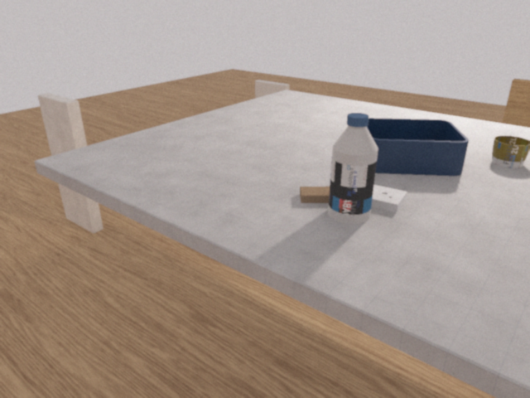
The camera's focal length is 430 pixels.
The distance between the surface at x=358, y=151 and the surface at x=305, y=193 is 13.8 cm.
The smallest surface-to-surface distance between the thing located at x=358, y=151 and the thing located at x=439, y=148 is 14.9 cm.
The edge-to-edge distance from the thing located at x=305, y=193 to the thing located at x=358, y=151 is 0.6 cm.
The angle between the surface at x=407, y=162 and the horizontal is 90°.
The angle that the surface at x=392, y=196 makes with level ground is 0°.
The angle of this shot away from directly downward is 64°.
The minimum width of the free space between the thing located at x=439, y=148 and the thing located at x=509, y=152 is 7.3 cm.
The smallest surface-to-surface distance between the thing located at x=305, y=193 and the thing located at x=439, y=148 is 12.9 cm.
